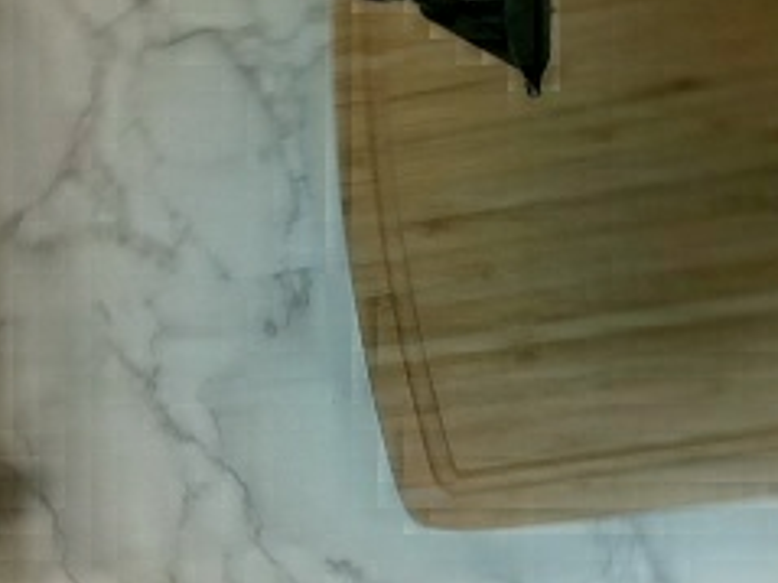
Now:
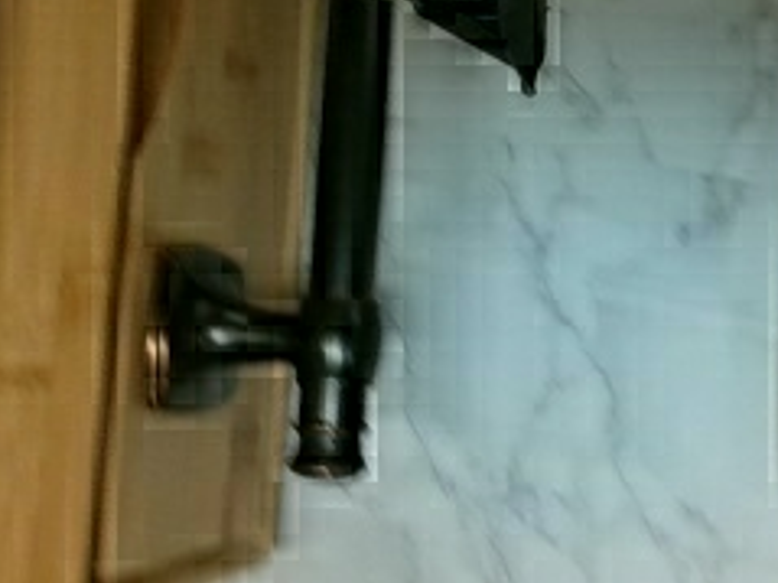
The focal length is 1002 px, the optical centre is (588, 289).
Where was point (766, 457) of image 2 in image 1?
[387, 490]
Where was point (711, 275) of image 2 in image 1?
[299, 353]
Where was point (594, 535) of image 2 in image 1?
out of view
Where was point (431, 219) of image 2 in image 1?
[51, 393]
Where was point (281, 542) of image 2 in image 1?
out of view
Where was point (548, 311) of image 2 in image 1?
[170, 434]
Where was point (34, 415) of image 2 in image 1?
out of view
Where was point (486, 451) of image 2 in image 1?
[145, 579]
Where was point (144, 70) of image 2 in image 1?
out of view
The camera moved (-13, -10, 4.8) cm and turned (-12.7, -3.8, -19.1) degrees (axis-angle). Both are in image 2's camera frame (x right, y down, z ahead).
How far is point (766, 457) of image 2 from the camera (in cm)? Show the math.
In image 1: (387, 490)
Lens distortion: small
Corrected for the turn = (387, 490) rotated by (12.7, 3.8, 19.1) degrees = (440, 204)
Shift in x = 440 - 766 = -326 px
Pixels from centre = 440 - 588 = -148 px
Depth = (focal length * move right - pixels from centre * move ahead) / shift = (1002 * (-13) - (-148) * 4.8) / (-326) = (-13026 - (-710.4)) / (-326) = -12315.6 / (-326) = 37.8 cm
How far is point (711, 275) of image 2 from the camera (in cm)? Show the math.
In image 1: (299, 353)
Lens distortion: small
Corrected for the turn = (299, 353) rotated by (12.7, 3.8, 19.1) degrees = (396, 46)
Shift in x = 396 - 711 = -315 px
Pixels from centre = 396 - 588 = -192 px
Depth = (focal length * move right - pixels from centre * move ahead) / shift = (1002 * (-13) - (-192) * 4.8) / (-315) = (-13026 - (-921.6)) / (-315) = -12104.4 / (-315) = 38.4 cm
